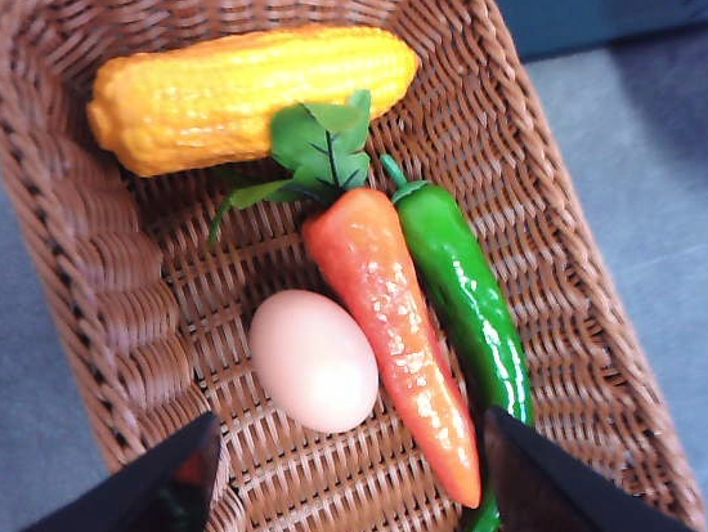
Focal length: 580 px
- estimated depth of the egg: 21.5 centimeters
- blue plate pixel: not in this picture
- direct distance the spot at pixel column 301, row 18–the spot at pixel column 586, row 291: 16.6 centimeters
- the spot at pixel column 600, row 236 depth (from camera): 31.7 centimeters
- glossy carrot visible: yes
